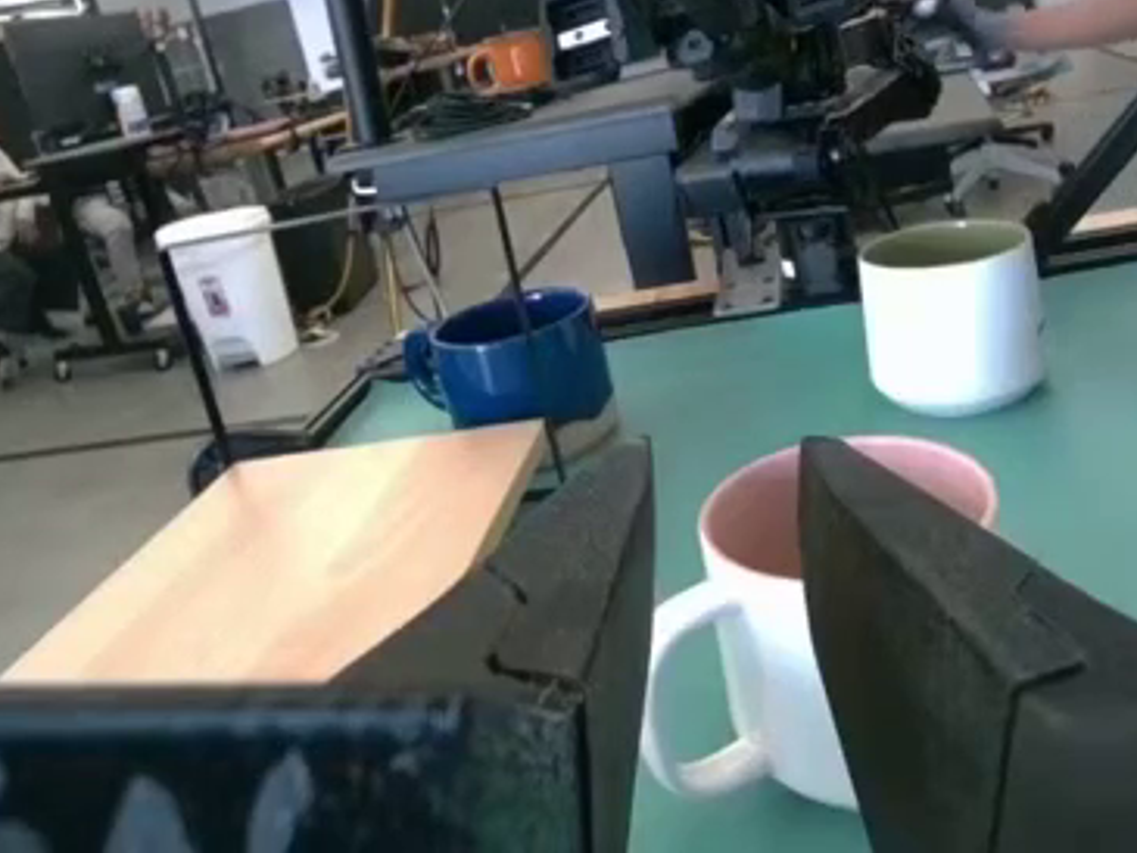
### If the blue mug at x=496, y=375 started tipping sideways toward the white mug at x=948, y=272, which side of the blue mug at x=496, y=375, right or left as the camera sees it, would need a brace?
right

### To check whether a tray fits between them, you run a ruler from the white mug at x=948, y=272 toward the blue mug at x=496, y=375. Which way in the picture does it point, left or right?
left

